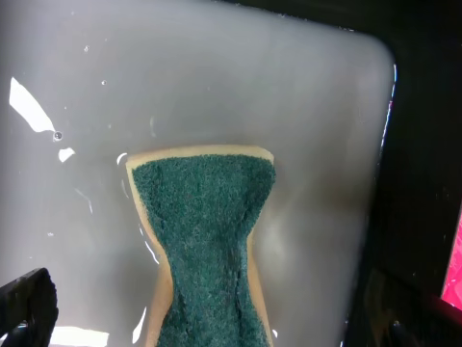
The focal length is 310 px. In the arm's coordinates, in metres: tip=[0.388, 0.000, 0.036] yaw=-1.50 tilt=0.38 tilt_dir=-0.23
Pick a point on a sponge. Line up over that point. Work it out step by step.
Sponge: pixel (206, 231)
Where the gripper would land: (202, 262)
Error right in the image ≈ 0.002 m
Error up in the image ≈ 0.011 m
Image right, in the arm's axes = (cos(yaw), sin(yaw)) = (cos(-1.50), sin(-1.50)) = (0.071, -0.997)
Image up, in the arm's axes = (-sin(yaw), cos(yaw)) = (0.997, 0.071)
Move = error right × image right + error up × image up = 0.002 × (0.071, -0.997) + 0.011 × (0.997, 0.071) = (0.011, -0.001) m
New position = tip + move = (0.388, 0.000) + (0.011, -0.001) = (0.399, -0.001) m
Distance to move = √(0.011² + (-0.001)²) = 0.011 m
Already lined up (within 0.02 m)? 0.011 < 0.02, so yes
